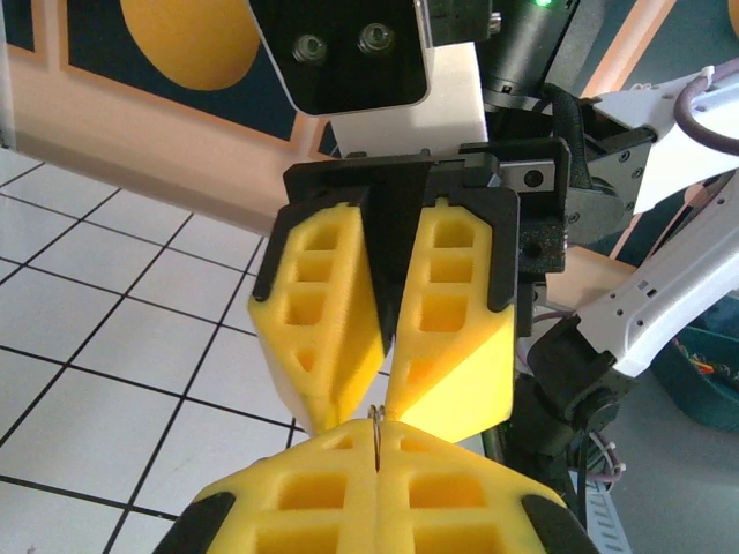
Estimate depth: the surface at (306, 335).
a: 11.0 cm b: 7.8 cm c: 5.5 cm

a

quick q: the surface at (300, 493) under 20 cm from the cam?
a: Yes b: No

a

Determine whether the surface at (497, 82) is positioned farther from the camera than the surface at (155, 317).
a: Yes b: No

b

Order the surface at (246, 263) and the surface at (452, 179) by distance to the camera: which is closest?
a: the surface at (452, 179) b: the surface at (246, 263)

a

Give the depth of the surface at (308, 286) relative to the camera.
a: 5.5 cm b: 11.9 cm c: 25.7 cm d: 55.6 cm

b

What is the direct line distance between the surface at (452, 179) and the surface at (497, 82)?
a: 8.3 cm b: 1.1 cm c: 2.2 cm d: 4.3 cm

a

